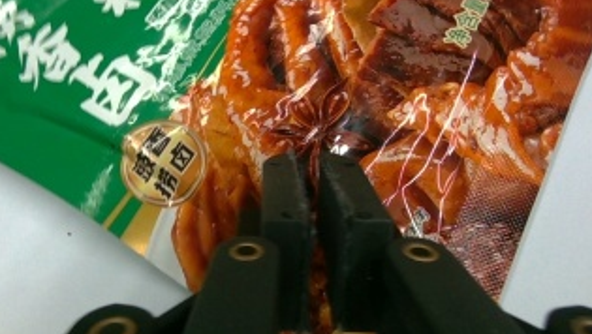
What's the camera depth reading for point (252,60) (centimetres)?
12.6 cm
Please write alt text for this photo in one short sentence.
Black gripper jaws over a green food packet with Chinese writing and pictures of glossy reddish-brown food.
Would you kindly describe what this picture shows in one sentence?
A black two-jawed gripper is seen above a shiny green packet printed with white Chinese characters, reddish-brown food and a star anise, lying on a pale surface.
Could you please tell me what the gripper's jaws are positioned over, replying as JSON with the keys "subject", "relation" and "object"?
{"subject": "gripper jaws", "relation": "over", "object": "food packet"}
